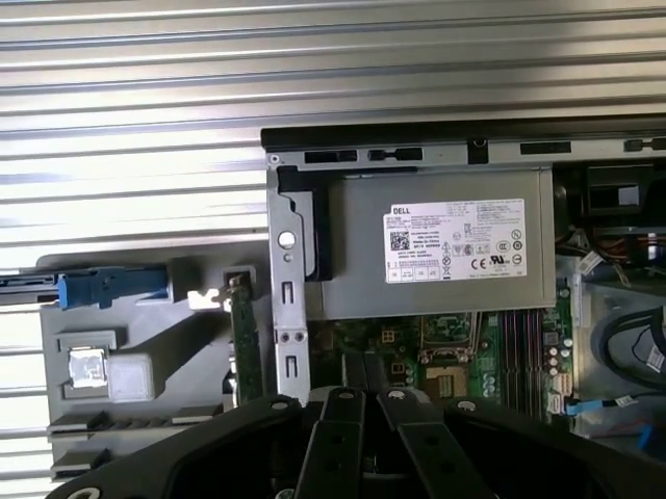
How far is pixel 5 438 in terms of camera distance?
384 mm

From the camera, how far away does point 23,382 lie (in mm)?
381

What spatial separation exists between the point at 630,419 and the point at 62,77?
614 millimetres

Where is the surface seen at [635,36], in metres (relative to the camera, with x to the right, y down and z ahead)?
(0.275, -0.198, 0.371)

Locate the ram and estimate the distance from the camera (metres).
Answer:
(242,344), 0.310 metres

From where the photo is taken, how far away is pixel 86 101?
37.2cm

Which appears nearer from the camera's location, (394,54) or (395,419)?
(395,419)

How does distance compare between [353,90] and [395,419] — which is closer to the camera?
[395,419]

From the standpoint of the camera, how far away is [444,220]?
8.81 inches

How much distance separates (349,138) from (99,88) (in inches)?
11.39

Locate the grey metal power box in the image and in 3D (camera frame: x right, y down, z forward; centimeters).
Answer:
[437,250], at (5.7, -0.2, 22.4)

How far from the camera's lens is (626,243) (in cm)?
34.6

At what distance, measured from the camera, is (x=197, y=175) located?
375 mm

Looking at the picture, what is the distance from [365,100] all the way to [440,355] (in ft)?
0.786

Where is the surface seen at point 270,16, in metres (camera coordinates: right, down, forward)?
(-0.058, -0.216, 0.370)

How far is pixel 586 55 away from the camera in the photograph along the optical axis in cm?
37.1

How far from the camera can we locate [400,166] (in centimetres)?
21.3

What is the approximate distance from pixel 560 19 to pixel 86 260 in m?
0.487

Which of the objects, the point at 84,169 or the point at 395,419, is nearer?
the point at 395,419
